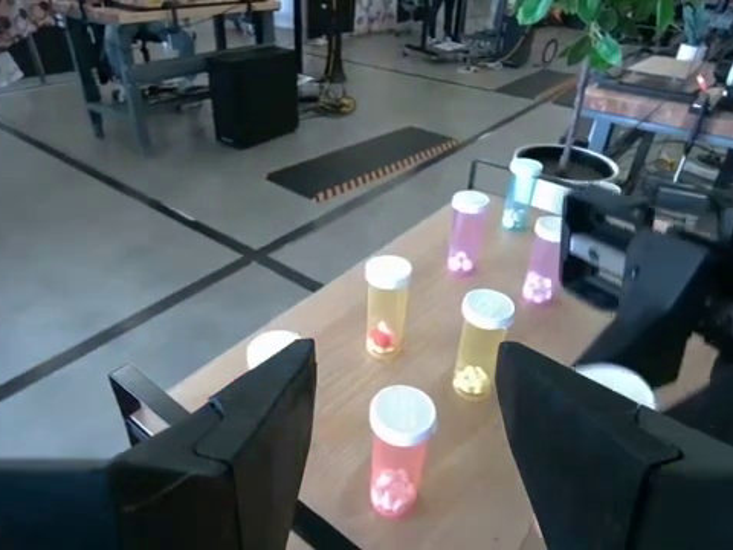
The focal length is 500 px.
Estimate the distance from the camera to pixel x=109, y=448. In centimetres, please.
136 cm.

Estimate the distance from the camera to pixel x=121, y=80. In centimetres, please.
308 cm.

Estimate the distance from the camera to pixel x=240, y=286. In centimetres, please.
204 cm.

Estimate the distance from the camera to pixel x=144, y=339. In centimetres, please.
175 cm.

Estimate the distance from the camera to pixel x=309, y=202. In centimetres, please.
272 cm.

Estimate the distance from the camera to pixel x=52, y=200. In centimetres, please.
263 cm.

Quick one: depth of pixel x=20, y=165? In centimetres, please.
299 cm.

